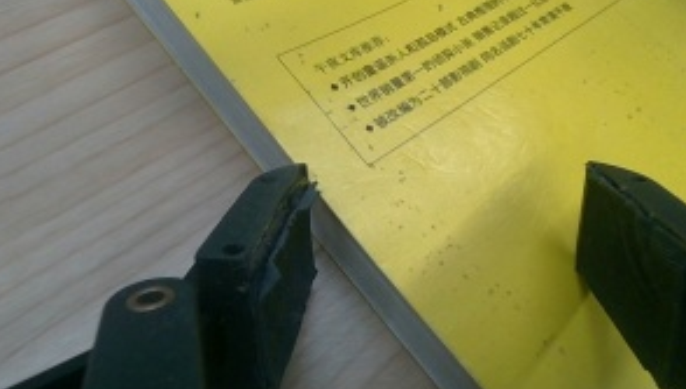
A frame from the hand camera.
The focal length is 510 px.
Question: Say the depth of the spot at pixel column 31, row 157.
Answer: 12.3 cm from the camera.

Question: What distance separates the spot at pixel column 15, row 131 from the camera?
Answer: Estimated at 12.6 cm.

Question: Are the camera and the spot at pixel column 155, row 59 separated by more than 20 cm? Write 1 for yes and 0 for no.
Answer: 0

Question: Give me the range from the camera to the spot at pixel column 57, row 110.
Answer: I'd say 12.9 cm.

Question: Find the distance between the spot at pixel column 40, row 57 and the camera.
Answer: That's 13.5 cm.

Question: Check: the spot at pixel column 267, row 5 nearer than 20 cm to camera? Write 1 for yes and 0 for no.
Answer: 1

